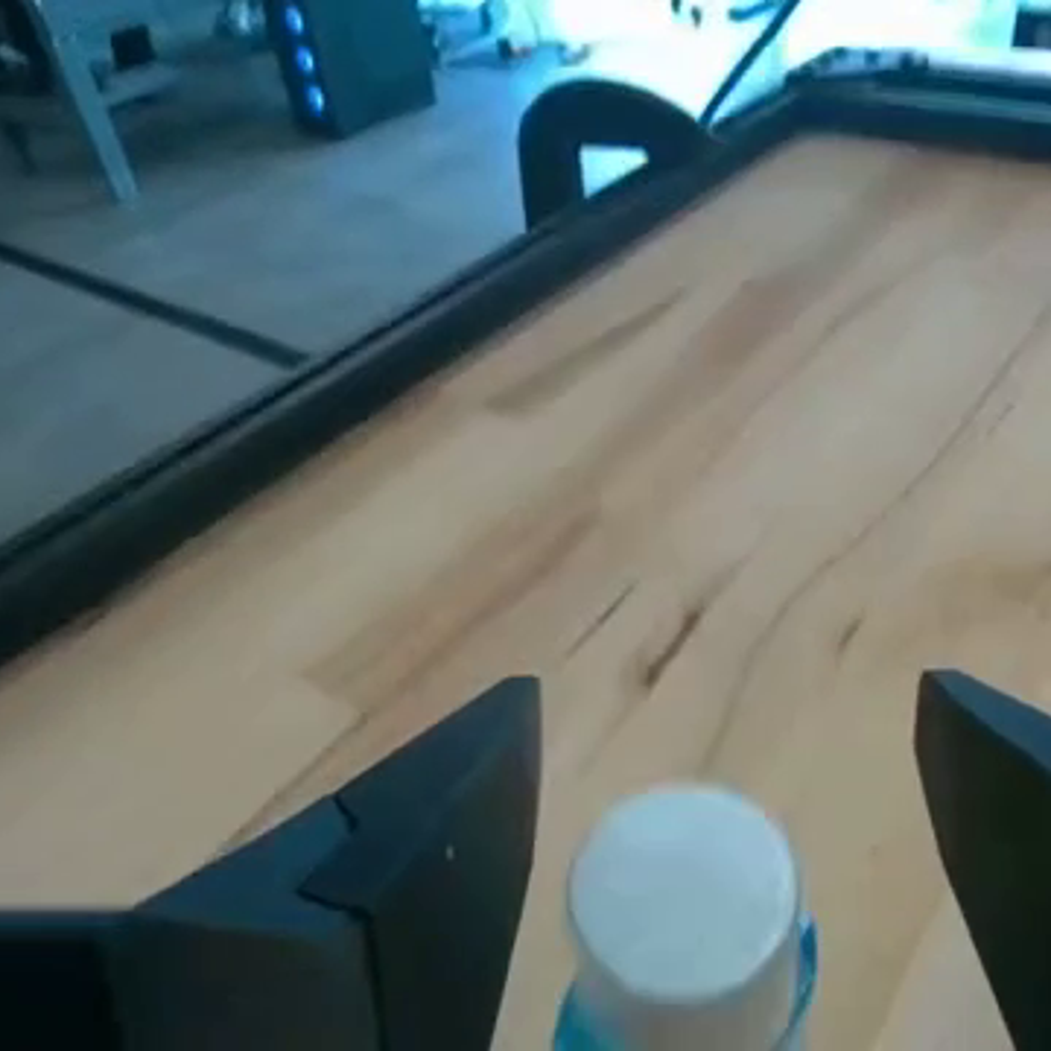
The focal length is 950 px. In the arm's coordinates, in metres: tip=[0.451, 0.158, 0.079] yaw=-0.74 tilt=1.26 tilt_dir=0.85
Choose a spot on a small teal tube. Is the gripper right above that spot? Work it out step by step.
Small teal tube: at (693, 906)
Where the gripper would land: (744, 1040)
Error right in the picture ≈ -0.006 m
Error up in the picture ≈ -0.027 m (as if seen from straight overhead; perspective puts the point's pixel above the landing spot)
Picture right, in the arm's axes = (cos(yaw), sin(yaw)) = (cos(-0.74), sin(-0.74)) = (0.738, -0.674)
Picture up, in the arm's axes = (-sin(yaw), cos(yaw)) = (0.674, 0.738)
Move = error right × picture right + error up × picture up = -0.006 × (0.738, -0.674) + (-0.027) × (0.674, 0.738) = (-0.023, -0.016) m
New position = tip + move = (0.451, 0.158) + (-0.023, -0.016) = (0.428, 0.142) m
Distance to move = √((-0.023)² + (-0.016)²) = 0.028 m
Lined up (within 0.02 m)? 0.028 ≥ 0.02, so no
